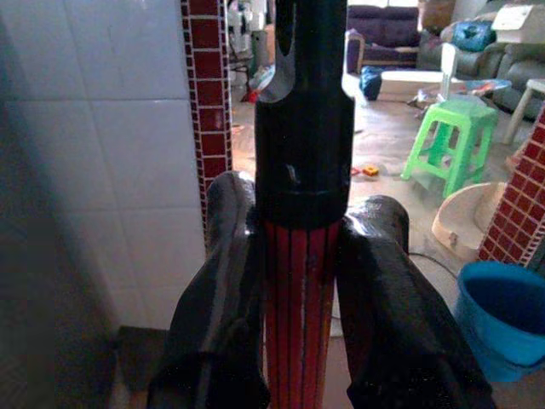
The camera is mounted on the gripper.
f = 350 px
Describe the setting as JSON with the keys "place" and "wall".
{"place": "indoors, at an opening into a cluttered living area", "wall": "white tiles with red mosaic tile trim"}
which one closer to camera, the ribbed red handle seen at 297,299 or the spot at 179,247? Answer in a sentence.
It looks like the ribbed red handle seen at 297,299 is nearer.
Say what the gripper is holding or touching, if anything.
The gripper's black fingers are around a red, ribbed, upright object with a black upper part.
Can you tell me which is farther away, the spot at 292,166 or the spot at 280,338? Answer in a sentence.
The spot at 280,338 is further.
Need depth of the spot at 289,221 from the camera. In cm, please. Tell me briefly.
Around 7.8 centimeters.
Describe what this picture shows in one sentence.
Black gripper fingers are around an upright red and black object in a tiled doorway, with a green stool, a blue bucket and sofas in the cluttered room beyond.
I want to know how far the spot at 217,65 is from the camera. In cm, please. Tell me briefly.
Roughly 59.4 centimeters.
